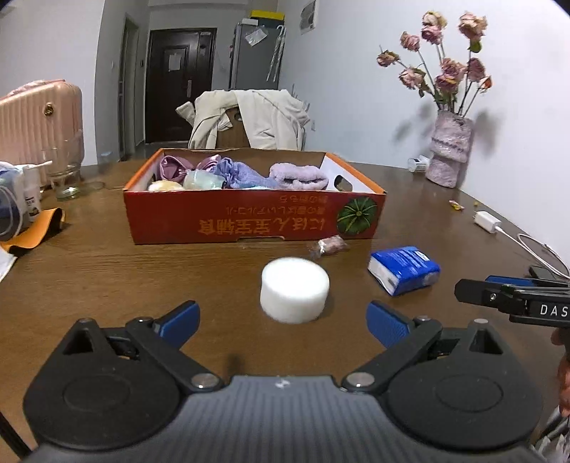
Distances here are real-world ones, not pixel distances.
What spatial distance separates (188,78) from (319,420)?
4.918 metres

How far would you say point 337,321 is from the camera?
0.743 ft

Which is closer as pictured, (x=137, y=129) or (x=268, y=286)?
(x=268, y=286)

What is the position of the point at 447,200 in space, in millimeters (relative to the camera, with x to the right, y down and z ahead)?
(428, -96, 596)

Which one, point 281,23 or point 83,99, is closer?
point 83,99

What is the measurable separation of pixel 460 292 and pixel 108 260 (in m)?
0.348

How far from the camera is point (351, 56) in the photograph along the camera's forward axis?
1286 millimetres

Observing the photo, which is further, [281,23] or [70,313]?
[281,23]

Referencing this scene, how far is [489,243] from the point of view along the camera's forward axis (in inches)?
16.07

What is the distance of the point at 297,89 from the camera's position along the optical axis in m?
2.188

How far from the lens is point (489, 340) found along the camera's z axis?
0.071 m

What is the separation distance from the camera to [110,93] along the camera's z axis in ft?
7.346

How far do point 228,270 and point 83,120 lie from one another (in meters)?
2.813

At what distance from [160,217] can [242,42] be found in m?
3.014

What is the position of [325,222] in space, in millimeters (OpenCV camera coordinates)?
(51, -18, 330)

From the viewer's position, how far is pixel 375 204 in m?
0.333

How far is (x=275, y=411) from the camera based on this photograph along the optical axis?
0.160 ft

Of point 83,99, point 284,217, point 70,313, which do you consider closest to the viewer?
point 70,313

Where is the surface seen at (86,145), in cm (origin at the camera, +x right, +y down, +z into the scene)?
(-202.6, -94.2, 204.7)

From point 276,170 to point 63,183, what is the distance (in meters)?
0.431

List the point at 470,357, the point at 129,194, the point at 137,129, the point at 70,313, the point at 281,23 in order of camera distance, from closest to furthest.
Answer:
the point at 470,357
the point at 70,313
the point at 129,194
the point at 281,23
the point at 137,129

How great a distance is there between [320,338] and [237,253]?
0.464 ft

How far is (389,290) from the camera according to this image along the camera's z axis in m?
0.263
